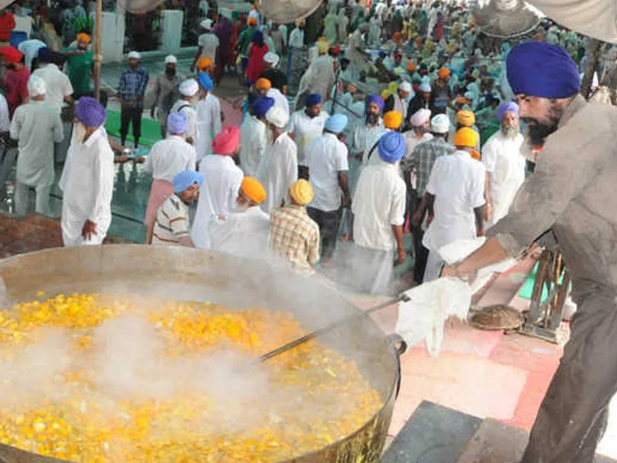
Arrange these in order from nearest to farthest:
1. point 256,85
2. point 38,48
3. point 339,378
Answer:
1. point 339,378
2. point 256,85
3. point 38,48

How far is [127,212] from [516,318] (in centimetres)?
513

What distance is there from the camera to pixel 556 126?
3459 millimetres

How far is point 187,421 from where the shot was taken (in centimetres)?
350

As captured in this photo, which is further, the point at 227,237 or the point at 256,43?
the point at 256,43

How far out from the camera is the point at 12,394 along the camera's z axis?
3.58 metres

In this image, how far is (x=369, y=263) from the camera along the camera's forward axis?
803cm

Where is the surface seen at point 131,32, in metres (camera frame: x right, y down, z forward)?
(-5.04, -5.67, 21.58)

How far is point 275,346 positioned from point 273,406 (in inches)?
25.0

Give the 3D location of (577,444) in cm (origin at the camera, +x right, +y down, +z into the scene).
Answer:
(128, 101, 365)

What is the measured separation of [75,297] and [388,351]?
1962 mm

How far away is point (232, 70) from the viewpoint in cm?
2183

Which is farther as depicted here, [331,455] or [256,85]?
[256,85]

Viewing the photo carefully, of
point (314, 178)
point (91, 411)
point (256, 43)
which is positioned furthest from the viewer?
point (256, 43)

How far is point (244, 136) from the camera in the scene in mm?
9463

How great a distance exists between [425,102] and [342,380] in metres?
8.71

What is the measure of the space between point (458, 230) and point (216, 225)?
2.66 m

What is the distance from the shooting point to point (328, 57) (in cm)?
1351

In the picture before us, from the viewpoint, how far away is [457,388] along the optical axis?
569 centimetres

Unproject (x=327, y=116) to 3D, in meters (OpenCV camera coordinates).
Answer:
(0.25, -1.53, 10.13)

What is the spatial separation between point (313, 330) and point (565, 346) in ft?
5.00

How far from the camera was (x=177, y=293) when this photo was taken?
481cm

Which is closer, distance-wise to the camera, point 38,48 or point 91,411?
point 91,411
